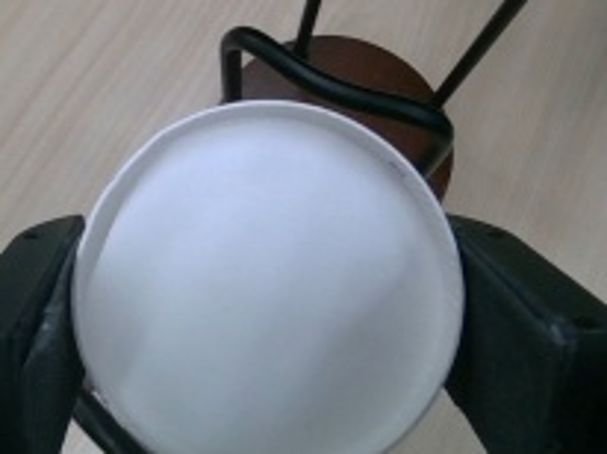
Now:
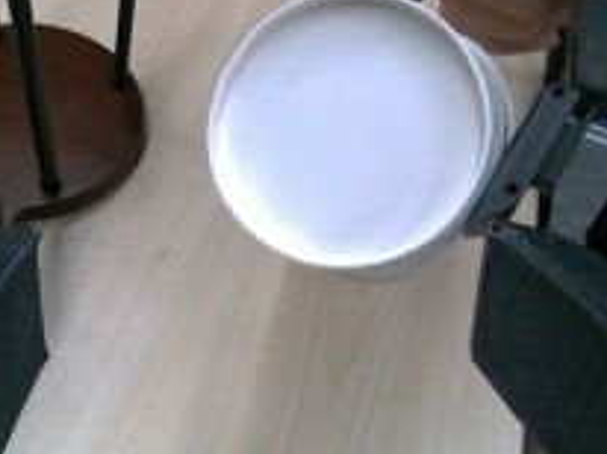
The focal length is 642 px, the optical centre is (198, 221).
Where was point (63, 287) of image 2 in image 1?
hidden
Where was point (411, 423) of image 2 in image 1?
out of view
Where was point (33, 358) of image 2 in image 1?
on the gripper
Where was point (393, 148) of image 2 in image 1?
out of view
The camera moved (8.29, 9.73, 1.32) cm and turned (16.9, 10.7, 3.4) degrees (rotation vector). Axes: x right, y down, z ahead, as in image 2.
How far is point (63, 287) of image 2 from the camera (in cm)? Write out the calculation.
In image 1: hidden, so can't triangulate
Estimated depth ~ 24.3 cm
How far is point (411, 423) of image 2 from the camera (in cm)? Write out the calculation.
In image 1: out of view, so can't triangulate
Estimated depth ~ 23.0 cm
